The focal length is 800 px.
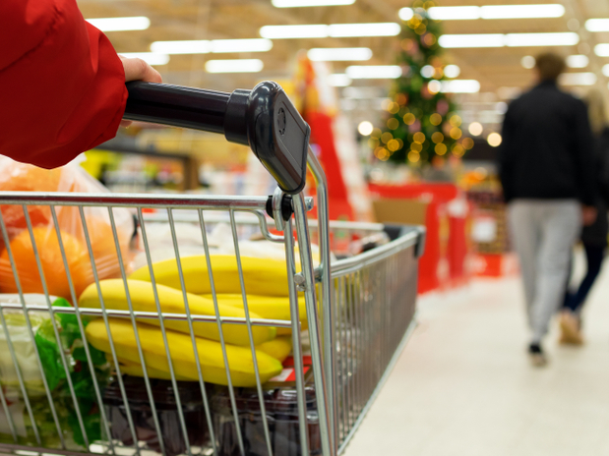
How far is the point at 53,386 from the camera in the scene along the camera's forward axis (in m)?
0.96

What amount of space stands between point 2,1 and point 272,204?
32cm

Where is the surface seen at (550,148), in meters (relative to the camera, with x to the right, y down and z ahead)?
(1.27, -0.41, 4.27)

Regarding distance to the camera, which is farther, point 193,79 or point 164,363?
point 193,79

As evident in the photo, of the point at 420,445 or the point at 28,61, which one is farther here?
the point at 420,445

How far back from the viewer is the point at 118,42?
16592 mm

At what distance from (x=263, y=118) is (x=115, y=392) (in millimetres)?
505

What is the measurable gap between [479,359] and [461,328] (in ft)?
3.40

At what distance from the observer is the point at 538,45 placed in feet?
49.9

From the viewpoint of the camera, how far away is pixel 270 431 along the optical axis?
0.93 m

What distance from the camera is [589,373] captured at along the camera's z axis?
13.0ft

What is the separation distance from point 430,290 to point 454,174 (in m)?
6.00

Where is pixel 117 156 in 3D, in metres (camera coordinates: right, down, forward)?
(-1.93, -0.74, 8.12)

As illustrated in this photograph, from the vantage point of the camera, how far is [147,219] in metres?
1.33

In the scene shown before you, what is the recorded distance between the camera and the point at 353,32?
47.1 feet

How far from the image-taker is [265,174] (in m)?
4.28

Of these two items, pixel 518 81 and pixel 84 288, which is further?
pixel 518 81

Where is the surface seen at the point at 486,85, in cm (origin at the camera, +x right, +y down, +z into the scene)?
(453, -356, 2043)

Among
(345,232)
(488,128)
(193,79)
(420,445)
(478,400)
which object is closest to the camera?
(345,232)

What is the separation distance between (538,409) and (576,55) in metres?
14.5

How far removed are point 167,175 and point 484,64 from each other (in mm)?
8645

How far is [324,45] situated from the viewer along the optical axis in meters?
16.8

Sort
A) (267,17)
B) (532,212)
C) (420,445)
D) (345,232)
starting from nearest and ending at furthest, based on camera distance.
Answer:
(345,232) < (420,445) < (532,212) < (267,17)
